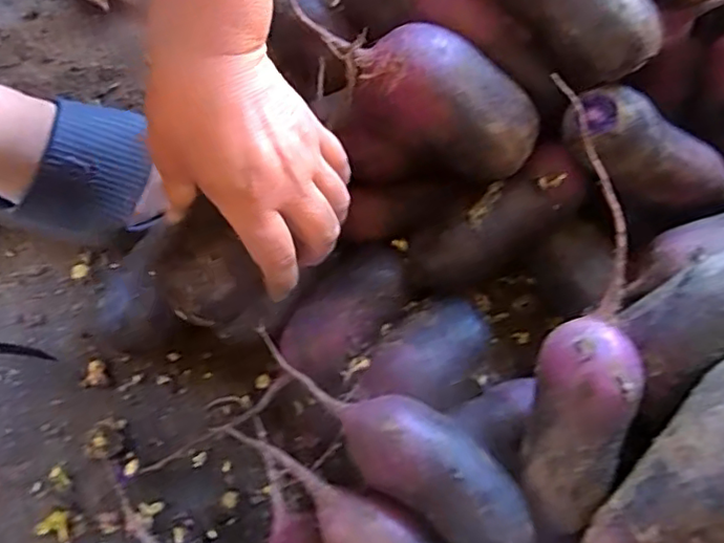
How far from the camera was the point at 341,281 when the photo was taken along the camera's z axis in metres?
0.445

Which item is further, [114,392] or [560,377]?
[114,392]

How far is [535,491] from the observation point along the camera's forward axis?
370mm

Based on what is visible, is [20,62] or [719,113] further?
[20,62]

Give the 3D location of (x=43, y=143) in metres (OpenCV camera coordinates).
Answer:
(-0.238, -0.096, 0.428)

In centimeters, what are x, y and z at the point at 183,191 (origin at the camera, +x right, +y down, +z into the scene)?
(-10.2, -4.6, 33.6)

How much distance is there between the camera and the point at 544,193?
427 mm

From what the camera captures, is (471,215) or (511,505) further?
(471,215)

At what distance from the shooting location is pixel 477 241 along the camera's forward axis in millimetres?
421

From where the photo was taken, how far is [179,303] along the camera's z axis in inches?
13.12

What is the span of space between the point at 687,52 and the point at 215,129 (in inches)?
14.69

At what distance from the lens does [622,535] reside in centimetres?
34.1

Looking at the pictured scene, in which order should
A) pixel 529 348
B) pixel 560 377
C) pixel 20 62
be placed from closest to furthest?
1. pixel 560 377
2. pixel 529 348
3. pixel 20 62

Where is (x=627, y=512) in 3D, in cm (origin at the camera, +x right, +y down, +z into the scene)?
(13.1, 11.7, 34.1)

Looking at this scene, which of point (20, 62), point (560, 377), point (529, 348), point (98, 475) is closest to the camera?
point (560, 377)

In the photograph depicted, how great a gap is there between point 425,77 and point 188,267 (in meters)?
0.188

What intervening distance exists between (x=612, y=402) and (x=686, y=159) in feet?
0.594

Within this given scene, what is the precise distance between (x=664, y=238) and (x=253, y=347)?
0.301 meters

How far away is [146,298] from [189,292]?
114mm

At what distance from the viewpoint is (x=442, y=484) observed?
14.03 inches

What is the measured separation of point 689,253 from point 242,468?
337mm

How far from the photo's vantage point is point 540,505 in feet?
1.210

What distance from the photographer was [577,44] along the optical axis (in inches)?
15.44
